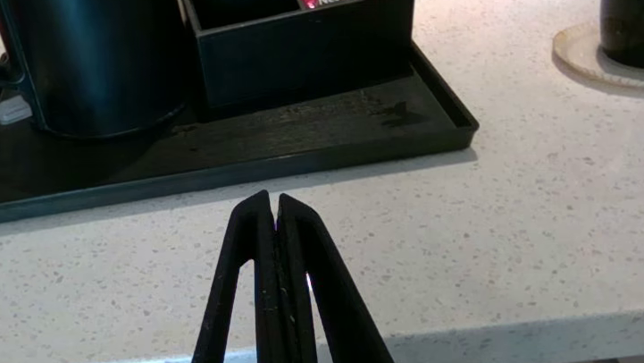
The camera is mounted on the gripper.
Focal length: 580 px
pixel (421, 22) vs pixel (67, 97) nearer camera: pixel (67, 97)
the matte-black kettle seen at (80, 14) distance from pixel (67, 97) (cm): 6.2
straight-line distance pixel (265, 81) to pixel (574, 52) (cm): 24.1
